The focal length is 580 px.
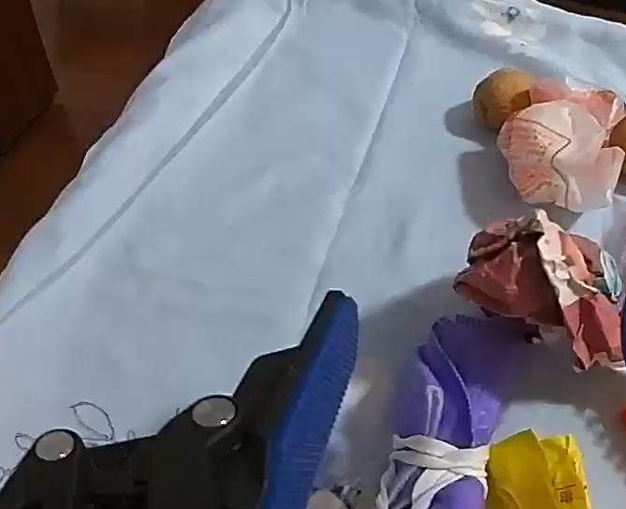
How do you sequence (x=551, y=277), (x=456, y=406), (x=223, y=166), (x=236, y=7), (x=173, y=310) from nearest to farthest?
1. (x=551, y=277)
2. (x=456, y=406)
3. (x=173, y=310)
4. (x=223, y=166)
5. (x=236, y=7)

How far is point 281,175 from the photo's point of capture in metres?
0.282

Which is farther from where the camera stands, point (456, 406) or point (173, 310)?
point (173, 310)

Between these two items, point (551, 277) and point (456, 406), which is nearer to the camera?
point (551, 277)

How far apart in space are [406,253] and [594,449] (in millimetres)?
114

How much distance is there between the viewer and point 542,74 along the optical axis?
0.300 m

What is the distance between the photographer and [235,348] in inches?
9.02

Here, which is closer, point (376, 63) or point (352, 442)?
point (352, 442)

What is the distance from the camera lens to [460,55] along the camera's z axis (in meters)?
0.319

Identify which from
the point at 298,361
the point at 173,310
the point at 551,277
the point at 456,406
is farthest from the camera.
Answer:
the point at 173,310

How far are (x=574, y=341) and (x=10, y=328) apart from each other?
0.229m

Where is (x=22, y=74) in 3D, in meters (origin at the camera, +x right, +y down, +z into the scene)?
(-0.613, -0.318, 1.028)

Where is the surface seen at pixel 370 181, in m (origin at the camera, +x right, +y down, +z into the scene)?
(0.027, -0.035, 0.273)

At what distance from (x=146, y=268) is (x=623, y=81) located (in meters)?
0.283

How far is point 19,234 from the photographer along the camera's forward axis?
965mm

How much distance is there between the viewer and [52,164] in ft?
3.494

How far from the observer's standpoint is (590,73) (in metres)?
0.297

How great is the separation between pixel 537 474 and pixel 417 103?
210mm

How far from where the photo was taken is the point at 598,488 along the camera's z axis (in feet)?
0.573

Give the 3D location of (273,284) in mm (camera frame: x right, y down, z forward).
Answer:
(-17, 13, 245)

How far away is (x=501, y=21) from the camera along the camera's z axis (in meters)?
0.324

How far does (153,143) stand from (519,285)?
21.3 cm

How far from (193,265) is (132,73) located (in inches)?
43.05
